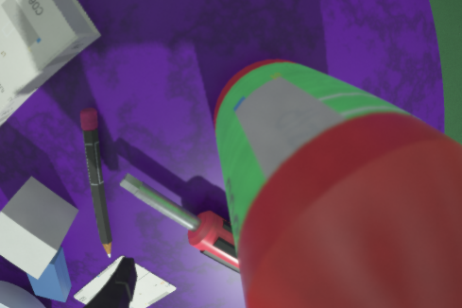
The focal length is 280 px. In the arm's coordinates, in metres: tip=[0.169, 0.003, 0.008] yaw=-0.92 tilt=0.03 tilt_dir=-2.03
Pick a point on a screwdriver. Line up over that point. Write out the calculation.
Screwdriver: at (201, 228)
Spot straight below the gripper: (199, 245)
Offset right in the picture ≈ 0.002 m
Offset up in the picture ≈ 0.009 m
Picture right, in the arm's axes = (cos(yaw), sin(yaw)) = (cos(-0.92), sin(-0.92)) = (0.606, -0.796)
Picture up, in the arm's axes = (-sin(yaw), cos(yaw)) = (0.796, 0.606)
Move = offset right × picture right + offset up × picture up = 0.002 × (0.606, -0.796) + 0.009 × (0.796, 0.606) = (0.008, 0.004) m
Goal = tip + move = (0.169, 0.003) + (0.008, 0.004) = (0.177, 0.007) m
Length of the move = √(0.008² + 0.004²) = 0.009 m
Lined up to begin with (within 0.02 m)? 0.009 < 0.02, so yes
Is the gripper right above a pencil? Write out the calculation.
Pencil: at (95, 175)
Spot straight below the gripper: (199, 245)
Offset right in the picture ≈ -0.057 m
Offset up in the picture ≈ 0.039 m
Picture right, in the arm's axes = (cos(yaw), sin(yaw)) = (cos(-0.92), sin(-0.92)) = (0.606, -0.796)
Picture up, in the arm's axes = (-sin(yaw), cos(yaw)) = (0.796, 0.606)
Move = offset right × picture right + offset up × picture up = -0.057 × (0.606, -0.796) + 0.039 × (0.796, 0.606) = (-0.003, 0.069) m
Goal = tip + move = (0.169, 0.003) + (-0.003, 0.069) = (0.166, 0.072) m
Length of the move = √((-0.003)² + 0.069²) = 0.069 m
Lined up (within 0.02 m)? 0.069 ≥ 0.02, so no
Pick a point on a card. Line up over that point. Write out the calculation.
Card: at (144, 292)
Spot straight below the gripper: (199, 245)
Offset right in the picture ≈ -0.046 m
Offset up in the picture ≈ -0.077 m
Picture right, in the arm's axes = (cos(yaw), sin(yaw)) = (cos(-0.92), sin(-0.92)) = (0.606, -0.796)
Picture up, in the arm's axes = (-sin(yaw), cos(yaw)) = (0.796, 0.606)
Move = offset right × picture right + offset up × picture up = -0.046 × (0.606, -0.796) + (-0.077) × (0.796, 0.606) = (-0.089, -0.010) m
Goal = tip + move = (0.169, 0.003) + (-0.089, -0.010) = (0.080, -0.007) m
Length of the move = √((-0.089)² + (-0.010)²) = 0.090 m
Lined up to begin with (within 0.02 m)? 0.090 ≥ 0.02, so no
